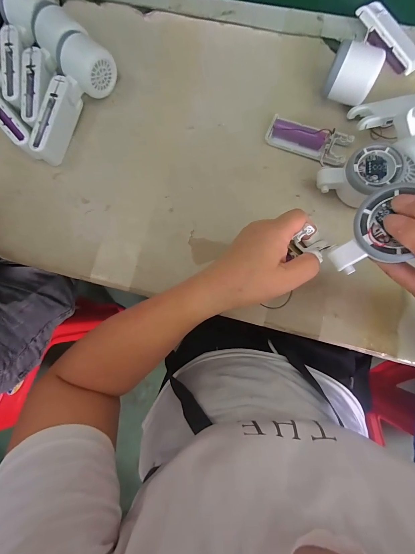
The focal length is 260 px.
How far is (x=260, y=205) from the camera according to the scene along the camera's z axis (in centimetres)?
34.7

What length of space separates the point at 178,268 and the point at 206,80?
267 millimetres

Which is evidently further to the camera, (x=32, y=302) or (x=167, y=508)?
(x=32, y=302)

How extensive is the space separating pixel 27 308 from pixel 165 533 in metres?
0.471

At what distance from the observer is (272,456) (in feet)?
0.715

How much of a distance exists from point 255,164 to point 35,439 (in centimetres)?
37.1

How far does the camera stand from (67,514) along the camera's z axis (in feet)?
0.533

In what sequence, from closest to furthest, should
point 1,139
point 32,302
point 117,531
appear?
point 117,531, point 1,139, point 32,302

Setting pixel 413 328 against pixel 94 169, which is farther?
pixel 94 169

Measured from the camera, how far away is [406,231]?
182 millimetres

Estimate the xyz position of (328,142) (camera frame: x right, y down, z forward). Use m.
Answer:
(0.151, -0.169, 0.330)

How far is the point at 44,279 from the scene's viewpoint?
51.2cm

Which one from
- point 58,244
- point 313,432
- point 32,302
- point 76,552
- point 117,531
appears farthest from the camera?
point 32,302

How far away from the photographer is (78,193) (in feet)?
1.168

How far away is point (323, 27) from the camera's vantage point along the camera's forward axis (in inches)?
14.58

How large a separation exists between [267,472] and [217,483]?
41mm

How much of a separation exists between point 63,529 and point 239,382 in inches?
9.74

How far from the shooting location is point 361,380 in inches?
17.26

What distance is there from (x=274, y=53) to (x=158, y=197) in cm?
26.0

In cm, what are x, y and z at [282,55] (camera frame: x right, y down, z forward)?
(10.4, -30.8, 36.6)

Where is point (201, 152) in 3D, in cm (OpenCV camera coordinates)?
(-0.8, -17.1, 36.1)

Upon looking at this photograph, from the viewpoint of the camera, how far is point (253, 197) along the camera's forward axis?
1.147 ft

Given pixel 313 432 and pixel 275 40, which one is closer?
pixel 313 432
